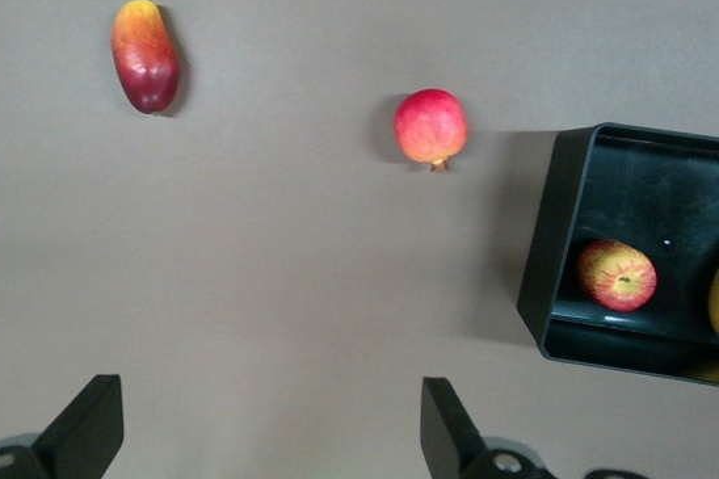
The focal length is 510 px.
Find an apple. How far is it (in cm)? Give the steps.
Location: (614, 274)
Edge pixels: (601, 305), (630, 246)
Span in the image = √((630 - 601)² + (305 - 246)²) = 66 px
True span ≈ 6.9 cm
Distance from the camera = focal length · true span / span in the image = 510 · 6.9 / 66 = 53.3 cm
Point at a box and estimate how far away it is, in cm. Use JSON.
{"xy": [549, 247], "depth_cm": 53.7}
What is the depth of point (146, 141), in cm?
60.9
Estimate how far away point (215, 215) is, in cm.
62.0
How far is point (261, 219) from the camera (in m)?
0.62
